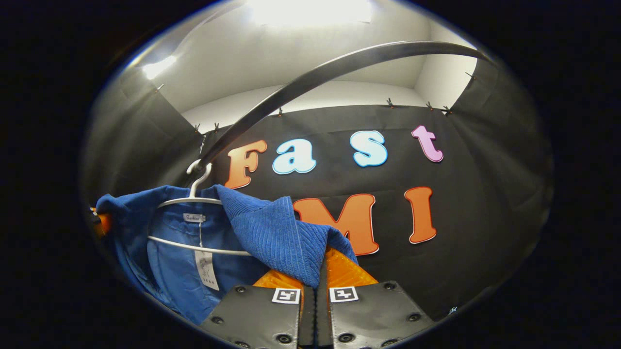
Query: I want to know how far the point at [194, 94] is from the camera. In m, please. Reply in plain English.
Result: Somewhere near 1.882 m.
Query: Is the point at pixel [311, 78] in excess of 0.3 m from the lens?
Result: No.
Query: The point at [281, 196]: less than 0.84 m from camera?
Result: Yes.
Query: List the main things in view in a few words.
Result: Blue garment, white hanger, colourful letters, dark backdrop, gripper
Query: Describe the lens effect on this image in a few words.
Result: Wide fisheye distortion with dark edges
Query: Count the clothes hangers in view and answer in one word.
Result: One
Query: Range to the point at [235, 165], in m? Reply in plain English.
Result: Roughly 0.829 m.
